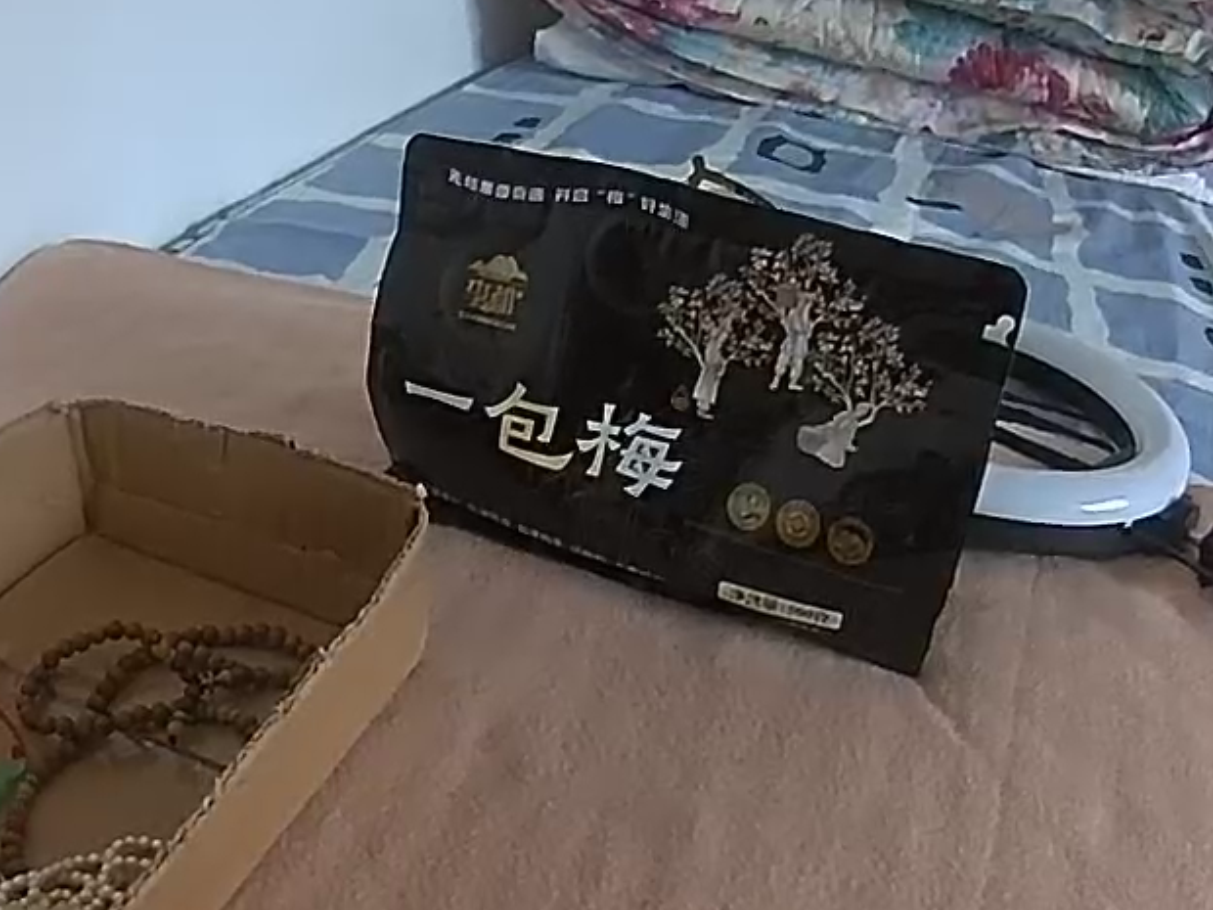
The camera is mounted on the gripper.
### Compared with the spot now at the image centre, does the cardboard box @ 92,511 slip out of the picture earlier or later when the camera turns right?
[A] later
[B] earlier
B

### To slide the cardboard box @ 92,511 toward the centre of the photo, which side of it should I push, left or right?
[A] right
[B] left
B

